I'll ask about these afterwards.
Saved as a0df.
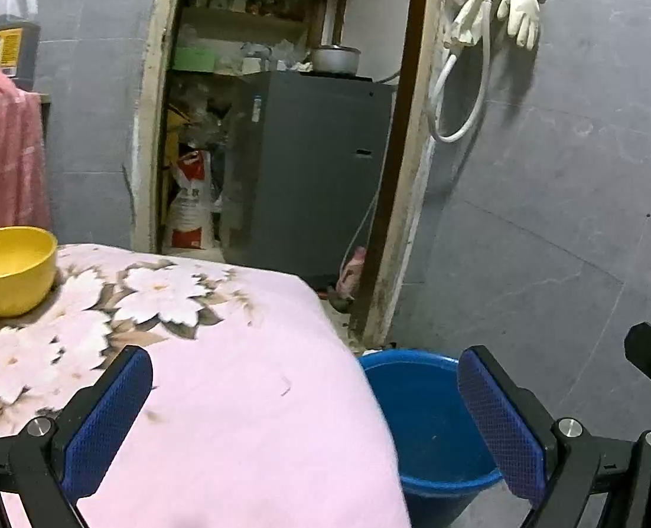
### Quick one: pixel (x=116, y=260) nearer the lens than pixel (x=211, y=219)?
yes

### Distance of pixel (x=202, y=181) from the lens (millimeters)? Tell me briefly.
The distance from the camera to pixel (x=202, y=181) is 1606 mm.

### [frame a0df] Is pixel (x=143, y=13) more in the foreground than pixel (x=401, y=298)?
yes

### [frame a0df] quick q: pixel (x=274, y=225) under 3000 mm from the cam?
yes

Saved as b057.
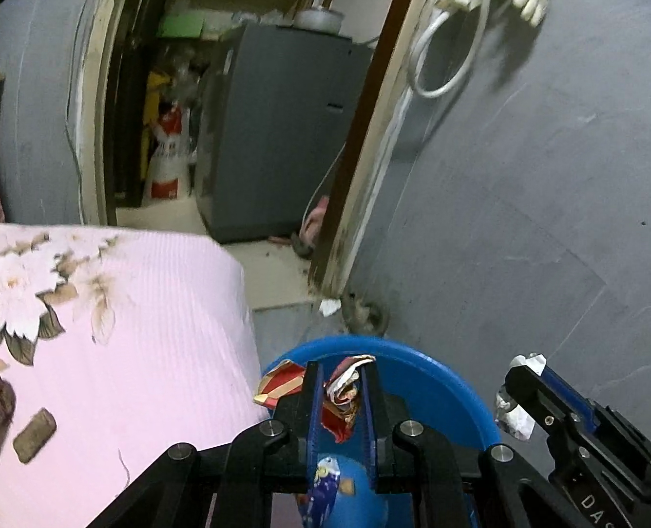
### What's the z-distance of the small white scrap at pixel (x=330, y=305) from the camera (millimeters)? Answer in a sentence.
The scene depth at the small white scrap at pixel (x=330, y=305) is 983 mm.

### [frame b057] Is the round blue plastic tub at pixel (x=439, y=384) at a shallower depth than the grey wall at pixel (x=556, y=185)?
yes

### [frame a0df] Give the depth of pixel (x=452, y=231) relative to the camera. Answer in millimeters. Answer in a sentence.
From the look of it, pixel (x=452, y=231) is 1018 mm from the camera.

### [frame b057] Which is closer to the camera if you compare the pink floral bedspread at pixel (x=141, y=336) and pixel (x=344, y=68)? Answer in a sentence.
In the comparison between the pink floral bedspread at pixel (x=141, y=336) and pixel (x=344, y=68), the closer to the camera is the pink floral bedspread at pixel (x=141, y=336).

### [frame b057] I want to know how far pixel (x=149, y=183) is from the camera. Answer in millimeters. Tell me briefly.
The distance from the camera to pixel (x=149, y=183) is 1290 mm.

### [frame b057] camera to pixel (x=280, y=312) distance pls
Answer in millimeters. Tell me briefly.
Measured from the camera, pixel (x=280, y=312) is 943 mm away.

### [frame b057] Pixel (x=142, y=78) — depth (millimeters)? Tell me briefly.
The scene depth at pixel (x=142, y=78) is 941 mm.

